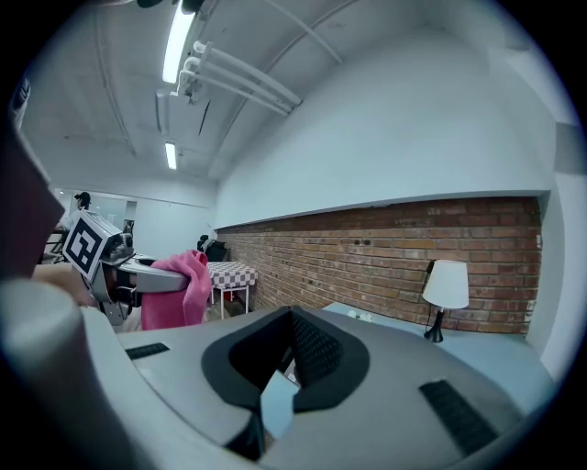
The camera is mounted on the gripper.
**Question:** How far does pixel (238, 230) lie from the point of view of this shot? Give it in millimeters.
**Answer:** Approx. 2378 millimeters

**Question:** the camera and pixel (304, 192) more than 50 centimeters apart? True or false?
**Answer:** True

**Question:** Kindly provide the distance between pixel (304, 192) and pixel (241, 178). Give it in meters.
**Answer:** Approx. 1.622 meters

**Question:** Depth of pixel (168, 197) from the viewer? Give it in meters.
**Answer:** Approx. 2.924 meters

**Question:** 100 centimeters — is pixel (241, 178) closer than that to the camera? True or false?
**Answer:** False

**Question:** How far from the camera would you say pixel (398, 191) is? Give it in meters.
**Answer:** Approx. 0.558 meters

